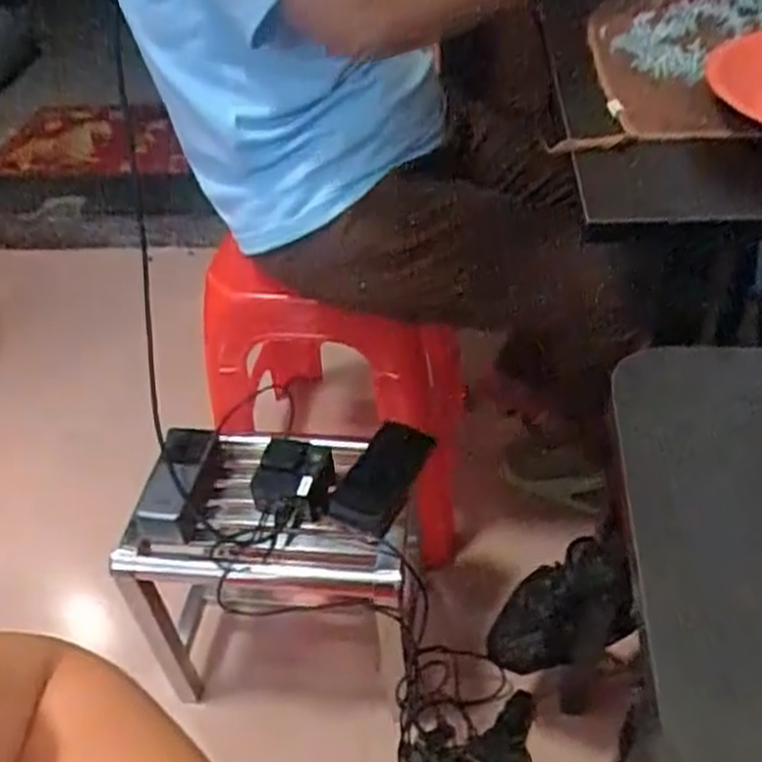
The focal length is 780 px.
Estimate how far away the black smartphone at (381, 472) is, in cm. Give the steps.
Opposite edges: (406, 424), (354, 528)
Physical size across the line of sight ~ 13.8 cm
Size in pixels = sqrt((406 - 354)**2 + (528 - 424)**2) = 116 px
Depth = focal length * physical size / size in pixels = 780 * 13.8 / 116 = 92.8 cm
